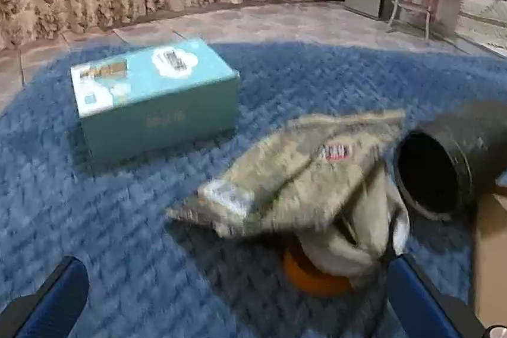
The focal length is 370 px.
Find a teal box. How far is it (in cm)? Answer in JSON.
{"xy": [156, 97], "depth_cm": 23.0}
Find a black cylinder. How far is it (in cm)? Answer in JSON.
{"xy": [456, 160], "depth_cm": 16.9}
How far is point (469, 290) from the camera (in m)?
0.160
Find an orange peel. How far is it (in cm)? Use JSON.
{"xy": [313, 281], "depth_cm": 16.0}
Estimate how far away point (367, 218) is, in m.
0.151
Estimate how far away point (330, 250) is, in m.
0.144
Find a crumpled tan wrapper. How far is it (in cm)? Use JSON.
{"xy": [295, 177], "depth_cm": 17.6}
